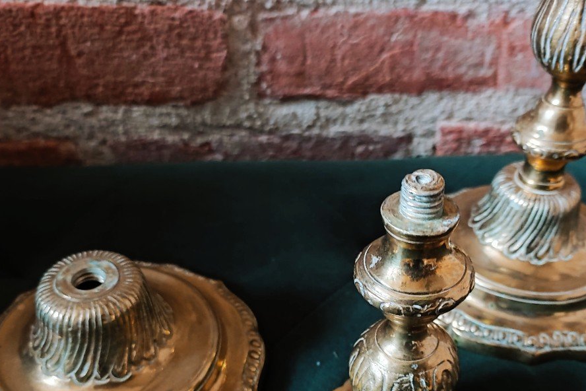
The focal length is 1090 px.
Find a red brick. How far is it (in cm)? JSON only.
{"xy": [377, 52], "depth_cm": 76.9}
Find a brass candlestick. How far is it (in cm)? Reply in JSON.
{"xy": [404, 360], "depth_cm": 56.4}
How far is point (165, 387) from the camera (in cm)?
59.6
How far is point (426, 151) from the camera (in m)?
0.83
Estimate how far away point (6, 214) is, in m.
0.73
